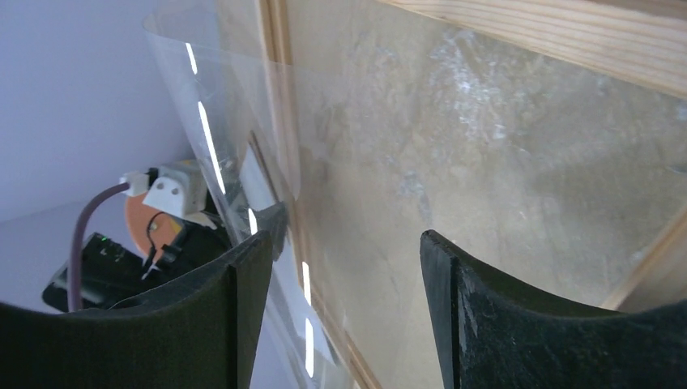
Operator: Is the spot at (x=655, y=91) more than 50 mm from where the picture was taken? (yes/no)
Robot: yes
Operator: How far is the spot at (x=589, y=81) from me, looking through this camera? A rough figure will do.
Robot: about 110 mm
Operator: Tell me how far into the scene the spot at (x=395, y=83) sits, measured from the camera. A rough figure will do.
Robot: about 197 mm
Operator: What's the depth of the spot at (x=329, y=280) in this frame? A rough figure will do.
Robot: about 454 mm
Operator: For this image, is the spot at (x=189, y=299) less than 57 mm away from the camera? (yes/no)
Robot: no
